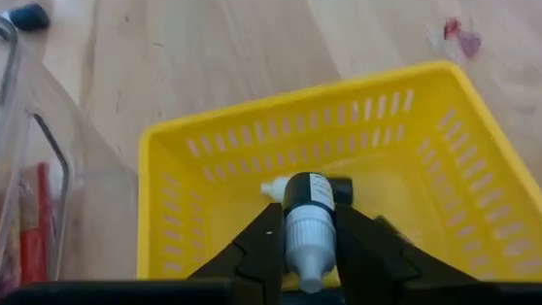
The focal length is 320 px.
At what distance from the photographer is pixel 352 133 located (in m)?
0.17

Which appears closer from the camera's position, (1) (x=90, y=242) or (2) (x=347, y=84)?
(2) (x=347, y=84)

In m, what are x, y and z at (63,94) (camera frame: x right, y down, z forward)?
(-0.165, -0.046, 0.253)

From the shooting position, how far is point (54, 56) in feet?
0.91

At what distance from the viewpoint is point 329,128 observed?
16.8cm

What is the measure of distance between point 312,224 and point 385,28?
0.667 feet

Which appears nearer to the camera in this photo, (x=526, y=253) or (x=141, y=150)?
(x=526, y=253)

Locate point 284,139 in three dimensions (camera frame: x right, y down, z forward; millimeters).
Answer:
(7, -7, 169)

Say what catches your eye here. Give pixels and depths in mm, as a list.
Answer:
- small bottle (310, 219): 97 mm
- yellow basket (451, 160): 152 mm

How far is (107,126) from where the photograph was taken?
231mm

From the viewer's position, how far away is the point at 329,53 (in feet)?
0.78

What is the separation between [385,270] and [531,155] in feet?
0.57

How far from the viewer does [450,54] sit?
0.22 meters

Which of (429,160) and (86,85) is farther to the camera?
(86,85)

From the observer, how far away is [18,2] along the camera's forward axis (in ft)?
1.07

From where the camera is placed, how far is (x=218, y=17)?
274mm

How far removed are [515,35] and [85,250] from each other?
12.64 inches

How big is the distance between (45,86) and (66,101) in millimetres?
30
